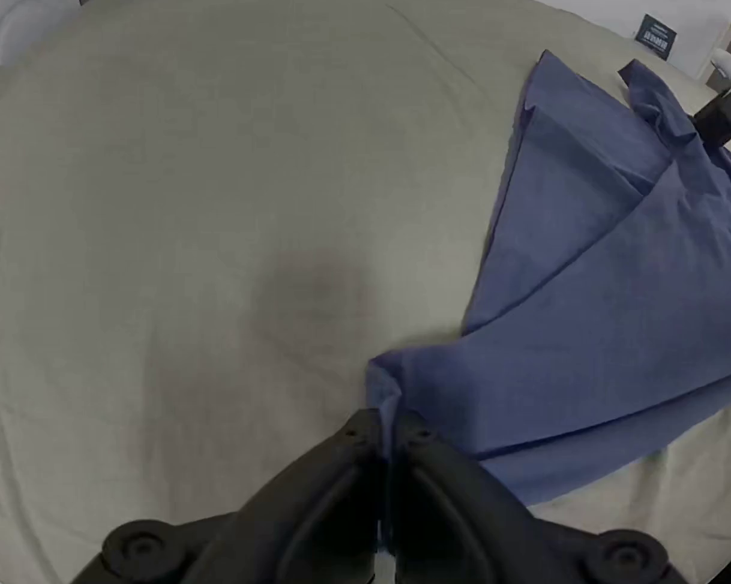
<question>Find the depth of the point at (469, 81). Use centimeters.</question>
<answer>25.5 cm</answer>
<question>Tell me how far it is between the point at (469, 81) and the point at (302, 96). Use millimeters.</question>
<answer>151 mm</answer>
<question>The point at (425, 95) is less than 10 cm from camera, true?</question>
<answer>no</answer>
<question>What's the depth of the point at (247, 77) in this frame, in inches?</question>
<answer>9.0 in</answer>
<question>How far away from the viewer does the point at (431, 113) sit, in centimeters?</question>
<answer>22.1 cm</answer>
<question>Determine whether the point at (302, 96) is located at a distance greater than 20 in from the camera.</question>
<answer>no</answer>
